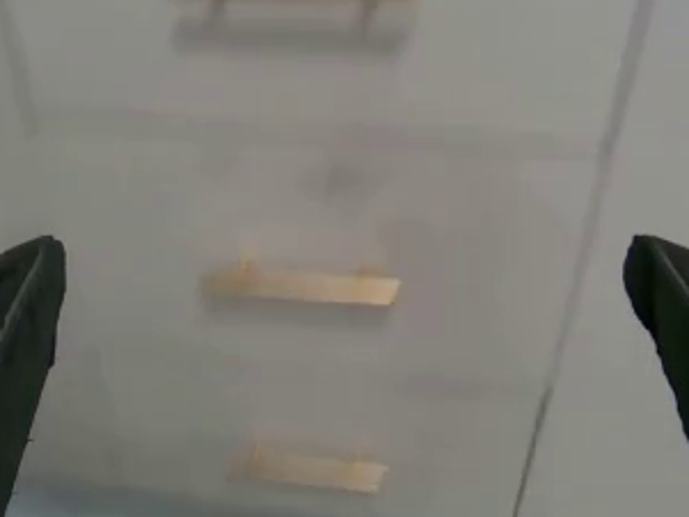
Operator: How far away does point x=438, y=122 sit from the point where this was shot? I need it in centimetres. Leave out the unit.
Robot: 49.2
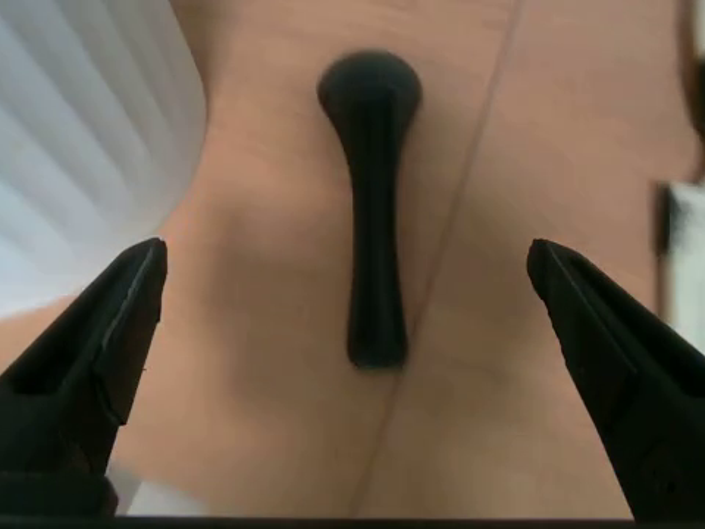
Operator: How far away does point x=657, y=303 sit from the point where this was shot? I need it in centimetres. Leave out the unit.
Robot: 21.1
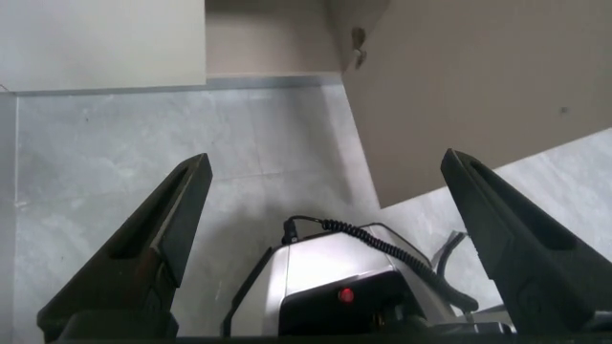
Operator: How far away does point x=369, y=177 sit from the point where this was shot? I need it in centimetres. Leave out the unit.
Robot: 97.3
